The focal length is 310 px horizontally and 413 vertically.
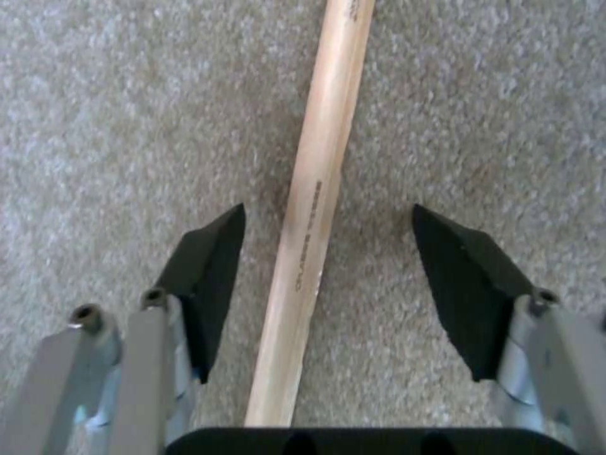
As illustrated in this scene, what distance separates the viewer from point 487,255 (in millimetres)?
93

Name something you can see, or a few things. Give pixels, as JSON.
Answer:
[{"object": "wooden stick", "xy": [316, 209]}]

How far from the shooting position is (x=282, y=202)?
0.162 metres

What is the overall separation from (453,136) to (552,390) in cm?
9.6

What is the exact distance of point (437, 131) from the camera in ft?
0.467

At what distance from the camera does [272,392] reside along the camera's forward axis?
5.58 inches

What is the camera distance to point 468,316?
0.096 metres

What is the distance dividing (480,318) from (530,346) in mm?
15

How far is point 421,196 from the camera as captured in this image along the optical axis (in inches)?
5.87

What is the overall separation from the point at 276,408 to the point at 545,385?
0.354 feet

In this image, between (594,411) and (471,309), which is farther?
(471,309)

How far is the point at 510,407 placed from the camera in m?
0.084

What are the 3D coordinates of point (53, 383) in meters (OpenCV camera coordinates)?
(-0.052, 0.025, 0.064)

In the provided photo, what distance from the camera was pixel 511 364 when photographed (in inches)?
3.25

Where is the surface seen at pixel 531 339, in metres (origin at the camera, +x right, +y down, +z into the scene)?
(0.058, 0.021, 0.076)

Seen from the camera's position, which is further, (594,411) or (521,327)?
(521,327)
